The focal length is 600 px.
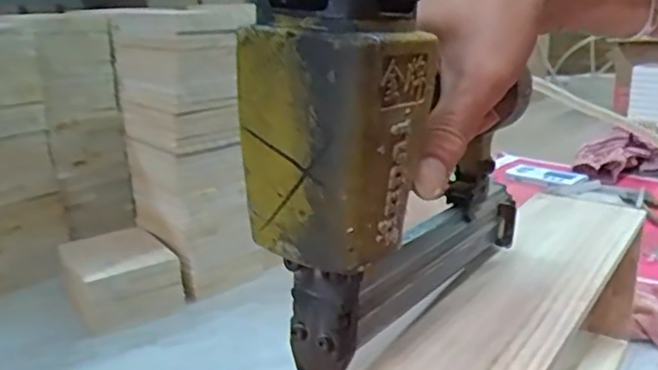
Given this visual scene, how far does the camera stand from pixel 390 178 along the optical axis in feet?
0.714

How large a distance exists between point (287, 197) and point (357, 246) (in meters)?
0.031

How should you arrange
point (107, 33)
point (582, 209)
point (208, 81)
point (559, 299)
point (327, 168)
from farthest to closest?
point (107, 33) → point (208, 81) → point (582, 209) → point (559, 299) → point (327, 168)

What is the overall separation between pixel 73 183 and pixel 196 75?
0.242 metres

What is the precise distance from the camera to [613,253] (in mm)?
407

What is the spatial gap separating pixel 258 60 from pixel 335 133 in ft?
0.126

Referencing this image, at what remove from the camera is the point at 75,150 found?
2.255 ft

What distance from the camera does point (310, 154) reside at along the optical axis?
0.206 m

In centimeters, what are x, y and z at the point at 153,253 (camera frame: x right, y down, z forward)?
(-17.3, 6.7, 59.0)

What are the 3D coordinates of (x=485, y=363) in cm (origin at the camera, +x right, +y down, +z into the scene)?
(7.4, 8.5, 28.6)

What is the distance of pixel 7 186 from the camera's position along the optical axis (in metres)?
0.637

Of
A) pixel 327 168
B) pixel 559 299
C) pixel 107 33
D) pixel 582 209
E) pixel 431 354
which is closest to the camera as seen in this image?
pixel 327 168

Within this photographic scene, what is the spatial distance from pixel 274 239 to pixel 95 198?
54.6cm

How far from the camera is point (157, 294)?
0.578 m

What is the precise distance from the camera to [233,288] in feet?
2.086

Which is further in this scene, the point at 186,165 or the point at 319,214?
the point at 186,165

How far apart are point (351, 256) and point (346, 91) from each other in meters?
0.060

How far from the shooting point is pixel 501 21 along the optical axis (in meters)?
0.260

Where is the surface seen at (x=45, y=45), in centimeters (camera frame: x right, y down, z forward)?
(-29.8, -14.7, 63.3)

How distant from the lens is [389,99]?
204 mm

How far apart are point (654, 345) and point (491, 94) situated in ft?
1.221

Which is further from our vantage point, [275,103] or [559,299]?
[559,299]
